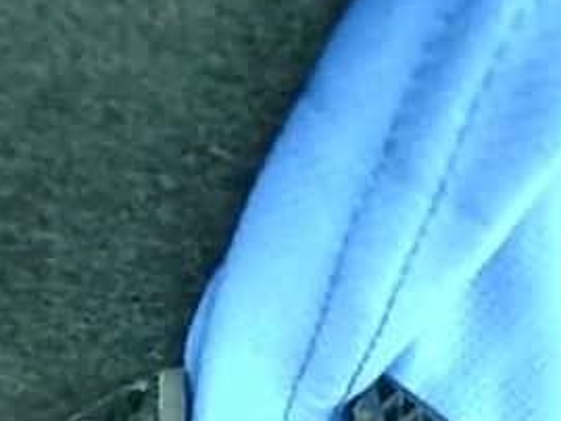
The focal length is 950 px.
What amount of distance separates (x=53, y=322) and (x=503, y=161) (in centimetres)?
7.0

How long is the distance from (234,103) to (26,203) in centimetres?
3.3

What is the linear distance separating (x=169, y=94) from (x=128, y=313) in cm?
3.6

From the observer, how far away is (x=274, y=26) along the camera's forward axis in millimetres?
126

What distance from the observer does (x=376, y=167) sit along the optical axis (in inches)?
5.09

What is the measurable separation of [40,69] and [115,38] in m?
0.011

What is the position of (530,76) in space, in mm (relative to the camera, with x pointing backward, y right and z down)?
(-123, 32, -17)

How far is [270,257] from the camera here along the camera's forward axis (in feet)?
0.427

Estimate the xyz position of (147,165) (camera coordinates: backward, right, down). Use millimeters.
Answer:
(-133, -19, -6)

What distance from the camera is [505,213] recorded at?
12.5cm

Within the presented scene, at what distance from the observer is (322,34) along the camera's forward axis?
0.412 feet

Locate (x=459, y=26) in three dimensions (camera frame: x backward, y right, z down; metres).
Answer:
(-0.122, 0.023, -0.023)

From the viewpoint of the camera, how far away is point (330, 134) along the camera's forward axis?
0.129 meters

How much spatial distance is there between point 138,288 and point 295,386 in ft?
0.094

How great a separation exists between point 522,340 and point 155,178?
58 millimetres

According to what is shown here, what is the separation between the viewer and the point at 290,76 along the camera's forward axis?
129mm

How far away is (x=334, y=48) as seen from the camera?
5.02 inches

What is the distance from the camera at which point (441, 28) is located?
0.123 m
